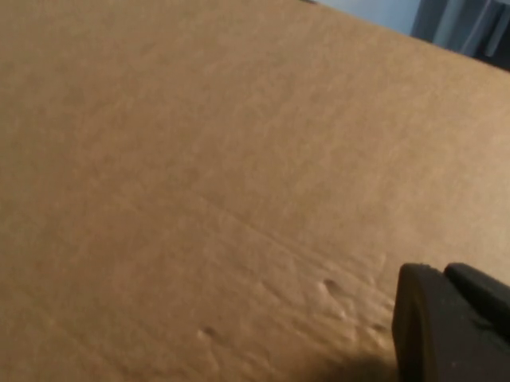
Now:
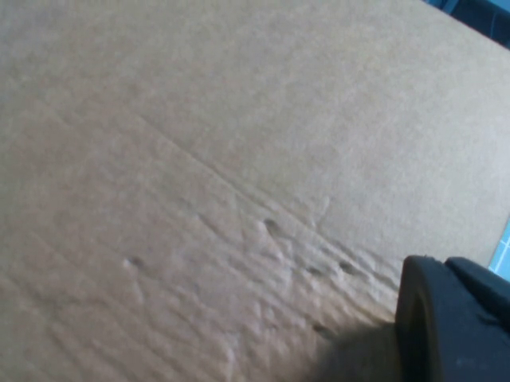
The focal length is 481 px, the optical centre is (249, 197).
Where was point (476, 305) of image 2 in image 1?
on the gripper
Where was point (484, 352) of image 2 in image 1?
on the gripper
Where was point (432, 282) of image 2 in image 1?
on the gripper
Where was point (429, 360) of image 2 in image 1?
on the gripper
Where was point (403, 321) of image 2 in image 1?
on the gripper
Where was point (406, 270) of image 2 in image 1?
on the gripper
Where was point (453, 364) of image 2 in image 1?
on the gripper
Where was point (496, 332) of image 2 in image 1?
on the gripper
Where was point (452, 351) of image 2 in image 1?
on the gripper
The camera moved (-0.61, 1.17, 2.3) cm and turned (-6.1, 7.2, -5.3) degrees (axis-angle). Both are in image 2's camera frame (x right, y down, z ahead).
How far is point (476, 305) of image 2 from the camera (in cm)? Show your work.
In image 1: it moves with the camera, so can't triangulate
Depth ≈ 9.3 cm
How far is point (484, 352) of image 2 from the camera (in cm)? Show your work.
In image 1: it moves with the camera, so can't triangulate
Depth ≈ 7.7 cm
